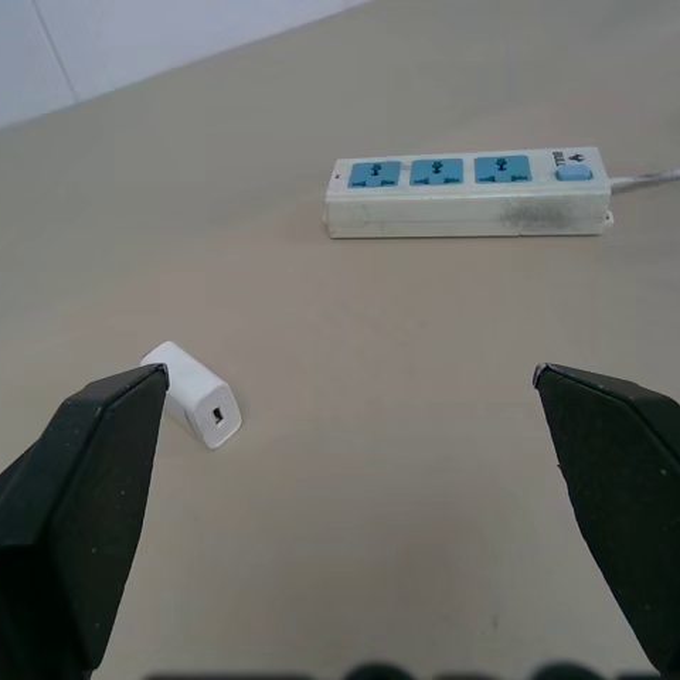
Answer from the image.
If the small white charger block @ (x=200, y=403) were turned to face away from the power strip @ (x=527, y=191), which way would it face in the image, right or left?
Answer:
left
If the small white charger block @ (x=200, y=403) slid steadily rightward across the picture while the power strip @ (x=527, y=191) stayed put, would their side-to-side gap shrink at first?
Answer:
yes
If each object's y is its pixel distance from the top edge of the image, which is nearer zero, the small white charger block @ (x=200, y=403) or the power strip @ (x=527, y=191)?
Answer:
the power strip
